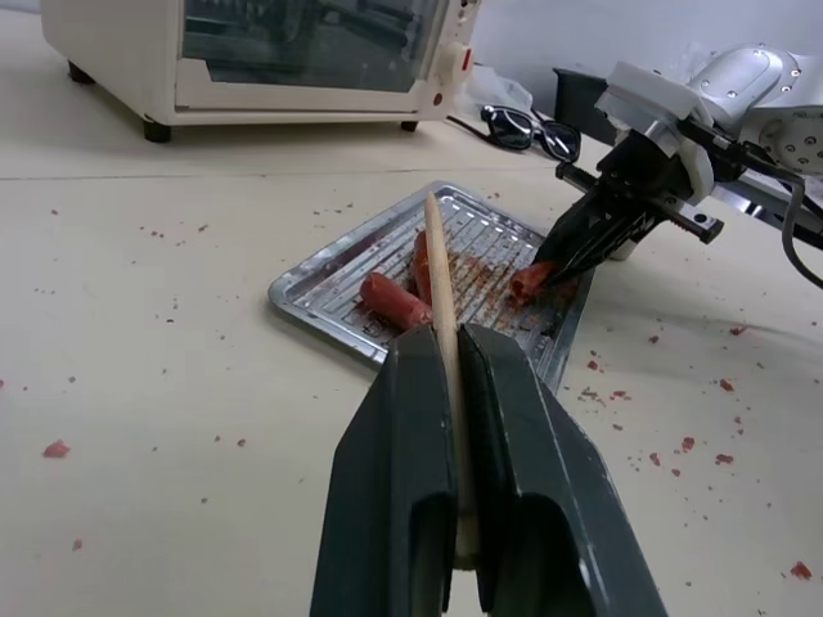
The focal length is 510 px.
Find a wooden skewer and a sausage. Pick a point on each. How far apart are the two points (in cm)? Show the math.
Wooden skewer: pixel (467, 549), depth ≈ 6.6 cm
Sausage: pixel (387, 298), depth ≈ 25.7 cm
Gap in the image plane ≈ 4.2 cm
Depth gap = 25.7 - 6.6 = 19.1 cm
Total distance = √(gap in the image plane² + depth gap²) = √(4.2² + 19.1²) = 19.6 cm
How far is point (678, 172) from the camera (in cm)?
32.7
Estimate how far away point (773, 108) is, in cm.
30.6
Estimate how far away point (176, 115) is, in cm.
34.7
